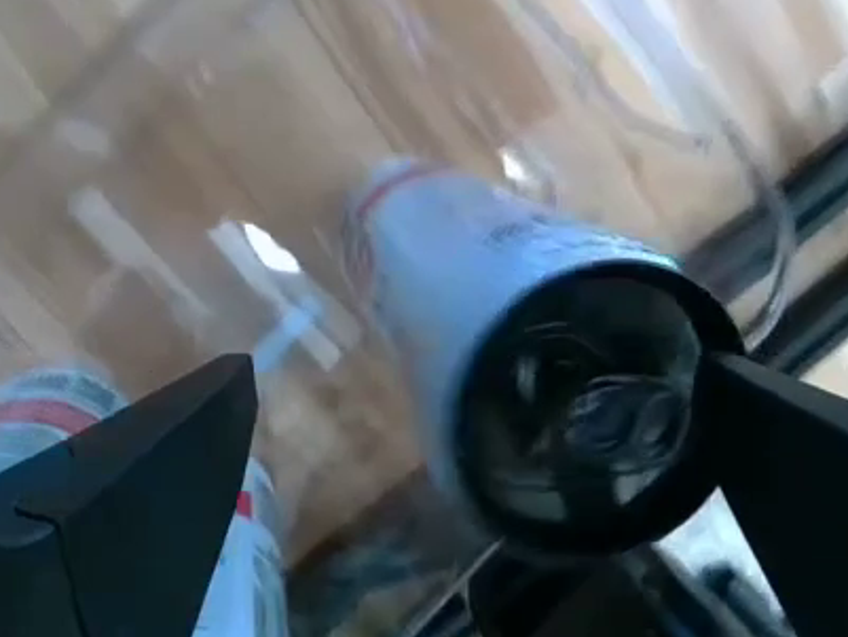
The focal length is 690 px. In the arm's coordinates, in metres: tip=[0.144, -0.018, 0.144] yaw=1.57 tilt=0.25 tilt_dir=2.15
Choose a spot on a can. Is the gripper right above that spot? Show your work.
Can: at (548, 324)
Going straight down, the gripper lands at: (485, 379)
Gap right in the image ≈ 0.012 m
Gap up in the image ≈ 0.007 m
Image right, in the arm's axes = (cos(yaw), sin(yaw)) = (cos(1.57), sin(1.57)) = (0.001, 1.000)
Image up, in the arm's axes = (-sin(yaw), cos(yaw)) = (-1.000, 0.001)
Move = gap right × image right + gap up × image up = 0.012 × (0.001, 1.000) + 0.007 × (-1.000, 0.001) = (-0.007, 0.012) m
New position = tip + move = (0.144, -0.018) + (-0.007, 0.012) = (0.137, -0.006) m
Distance to move = √((-0.007)² + 0.012²) = 0.014 m
Lined up (within 0.02 m)? 0.014 < 0.02, so yes
